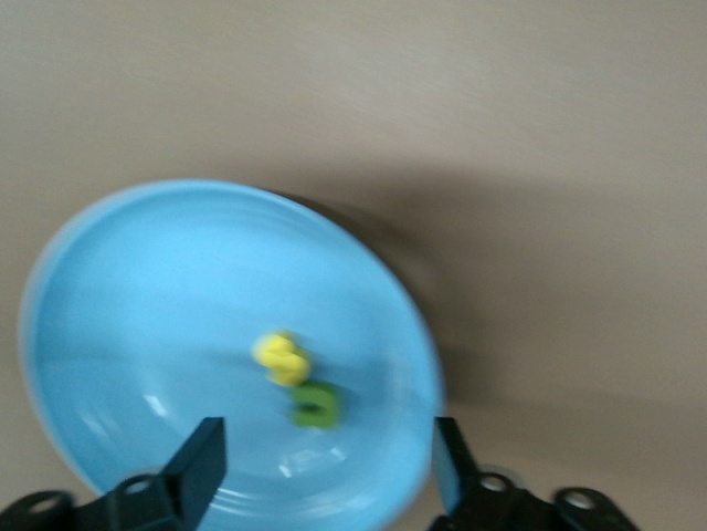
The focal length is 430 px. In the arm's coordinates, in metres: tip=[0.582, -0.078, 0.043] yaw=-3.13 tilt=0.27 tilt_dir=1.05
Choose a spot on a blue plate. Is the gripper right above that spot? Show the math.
Blue plate: at (152, 293)
Spot straight below the gripper: (346, 375)
Offset right in the picture: about -0.094 m
Offset up in the picture: about 0.038 m
Picture right, in the arm's axes = (cos(yaw), sin(yaw)) = (cos(-3.13), sin(-3.13)) = (-1.000, -0.012)
Picture up, in the arm's axes = (-sin(yaw), cos(yaw)) = (0.012, -1.000)
Move = offset right * picture right + offset up * picture up = -0.094 * (-1.000, -0.012) + 0.038 * (0.012, -1.000) = (0.094, -0.037) m
Target = tip + move = (0.582, -0.078) + (0.094, -0.037) = (0.676, -0.115) m
Distance to move = sqrt(0.094^2 + (-0.037)^2) = 0.101 m
Lined up (within 0.02 m)? 0.101 >= 0.02, so no
